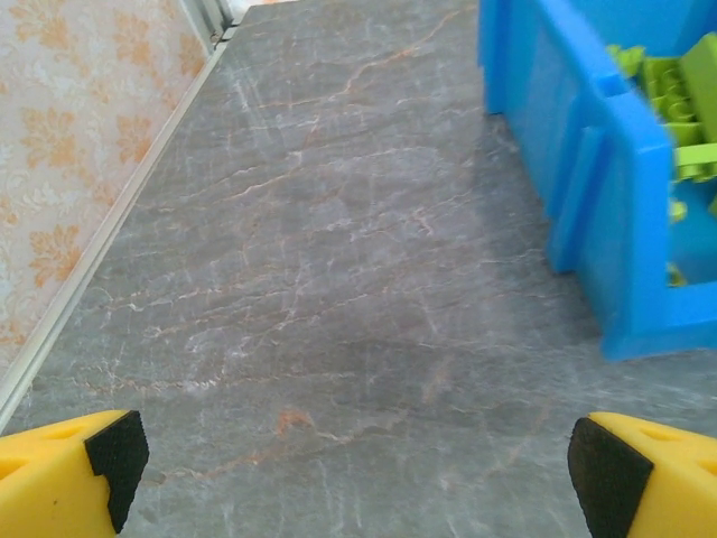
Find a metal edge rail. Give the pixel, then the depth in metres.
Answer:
(93, 253), 0.319 metres

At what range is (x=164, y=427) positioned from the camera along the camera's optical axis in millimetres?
234

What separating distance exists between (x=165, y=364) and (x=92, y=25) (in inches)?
12.73

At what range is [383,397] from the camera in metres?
0.220

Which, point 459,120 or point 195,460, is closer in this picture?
point 195,460

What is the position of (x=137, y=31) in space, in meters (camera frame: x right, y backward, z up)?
(-0.214, -0.432, 0.236)

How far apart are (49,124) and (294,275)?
0.838 feet

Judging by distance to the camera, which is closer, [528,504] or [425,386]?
[528,504]

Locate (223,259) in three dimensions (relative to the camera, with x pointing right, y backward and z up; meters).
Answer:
(-0.086, -0.291, 0.007)

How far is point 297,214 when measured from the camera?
11.81 inches

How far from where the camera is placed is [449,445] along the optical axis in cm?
20.2

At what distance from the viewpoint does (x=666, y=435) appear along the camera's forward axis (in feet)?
0.255

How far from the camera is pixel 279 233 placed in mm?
293

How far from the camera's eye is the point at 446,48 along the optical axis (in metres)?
0.371

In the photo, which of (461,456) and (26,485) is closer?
(26,485)

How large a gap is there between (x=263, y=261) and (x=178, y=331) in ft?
0.218

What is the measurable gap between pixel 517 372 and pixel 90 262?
29.2 centimetres

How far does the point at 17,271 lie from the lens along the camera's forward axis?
33.8 cm
